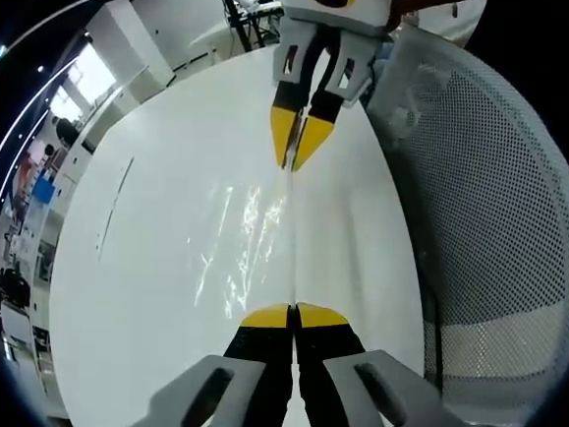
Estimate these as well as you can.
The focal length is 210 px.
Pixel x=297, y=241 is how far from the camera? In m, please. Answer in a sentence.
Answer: The distance between the camera and pixel x=297, y=241 comes out to 0.233 meters.
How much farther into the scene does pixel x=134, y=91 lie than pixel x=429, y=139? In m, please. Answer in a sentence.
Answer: Compared with pixel x=429, y=139, pixel x=134, y=91 is farther from the lens by 2.098 meters.
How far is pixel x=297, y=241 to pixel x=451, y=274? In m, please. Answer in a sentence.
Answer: Measured point to point, pixel x=297, y=241 and pixel x=451, y=274 are 0.181 meters apart.
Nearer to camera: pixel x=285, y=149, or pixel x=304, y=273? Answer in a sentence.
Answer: Comparing how far pixel x=285, y=149 and pixel x=304, y=273 are from the camera, the nearer is pixel x=285, y=149.
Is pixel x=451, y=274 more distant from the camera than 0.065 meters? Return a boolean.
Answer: True
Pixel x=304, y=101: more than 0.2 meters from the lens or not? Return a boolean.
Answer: False
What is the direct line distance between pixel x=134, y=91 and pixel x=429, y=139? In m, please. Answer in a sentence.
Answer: The straight-line distance between pixel x=134, y=91 and pixel x=429, y=139 is 3.868 meters.
